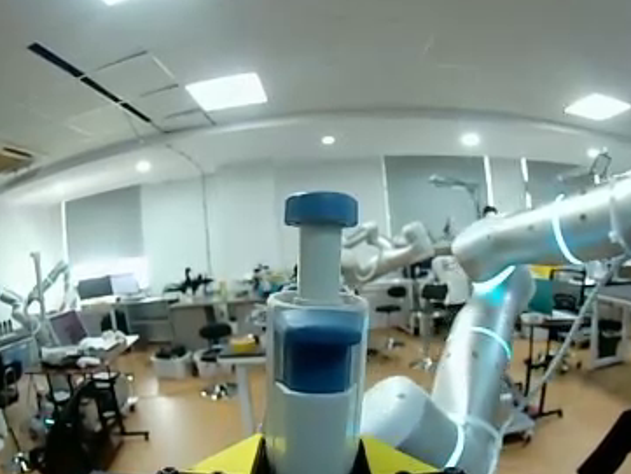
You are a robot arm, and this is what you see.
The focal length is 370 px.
1. How far is the spot at <44, 256> beyond the spot at <301, 91> as seen from the camera? No need to be exact. Tell me briefly.
That's about 181 cm.
2. camera to the spot at <509, 467> longer than camera to the spot at <205, 107>?
Nope.
3. From where the camera sits, does the spot at <90, 282> lie nearer than the spot at <154, 97>?
Nope.
4. Estimate depth: the spot at <100, 158>. No need to be exact. Tell me briefly.
Close to 365 cm.
5. I'd like to know the distance between the spot at <44, 256> and the spot at <154, 97>. No need to be exact. Tell me briefly.
409 cm
